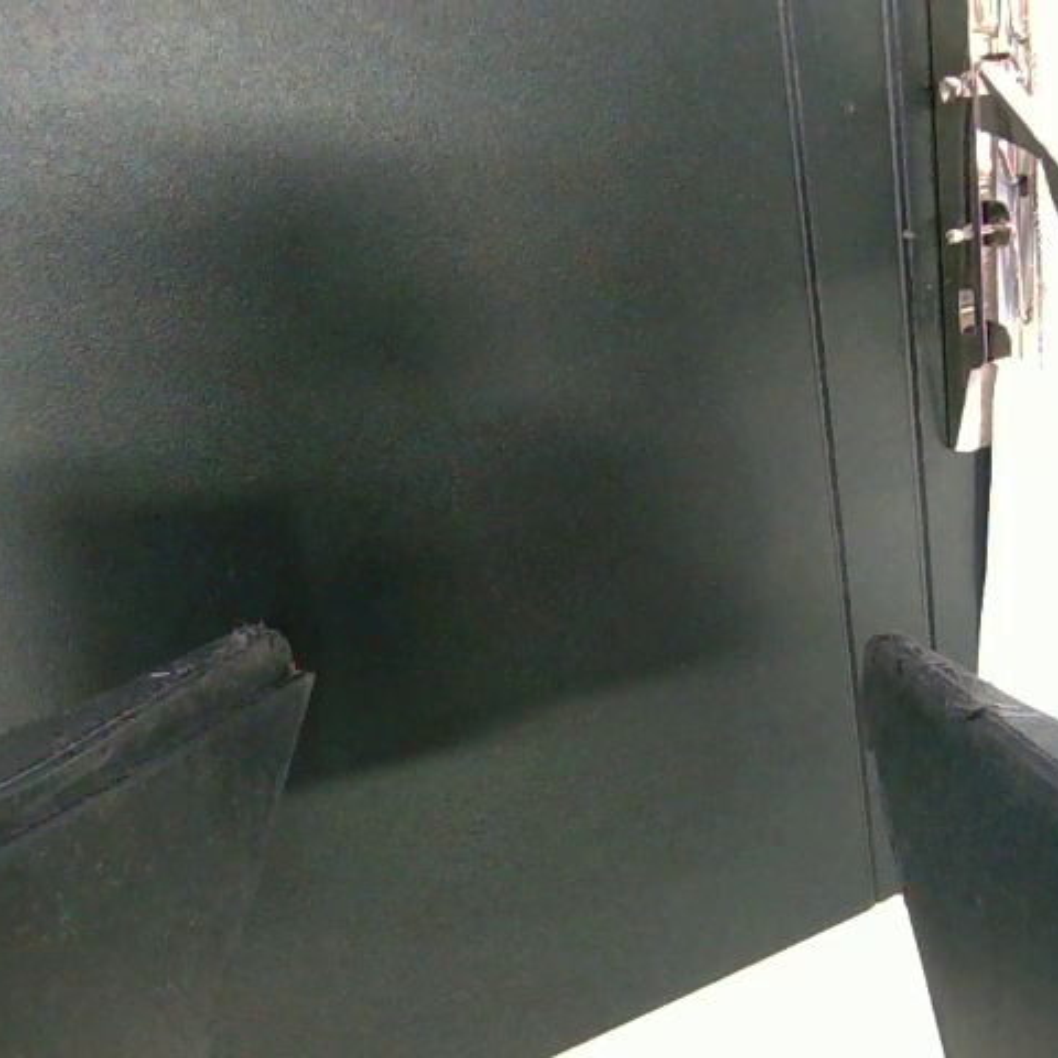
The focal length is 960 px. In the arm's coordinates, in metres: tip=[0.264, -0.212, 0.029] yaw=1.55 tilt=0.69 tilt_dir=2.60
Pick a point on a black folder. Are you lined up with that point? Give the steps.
Black folder: at (338, 331)
Going straight down, the gripper lands at: (534, 607)
Offset right in the image ≈ -0.030 m
Offset up in the image ≈ 0.048 m
Image right, in the arm's axes = (cos(yaw), sin(yaw)) = (cos(1.55), sin(1.55)) = (0.021, 1.000)
Image up, in the arm's axes = (-sin(yaw), cos(yaw)) = (-1.000, 0.021)
Move = offset right · image right + offset up · image up = -0.030 · (0.021, 1.000) + 0.048 · (-1.000, 0.021) = (-0.049, -0.029) m
Goal = tip + move = (0.264, -0.212) + (-0.049, -0.029) = (0.215, -0.241) m
Length of the move = √((-0.049)² + (-0.029)²) = 0.057 m
Lined up (within 0.02 m)? 0.057 ≥ 0.02, so no
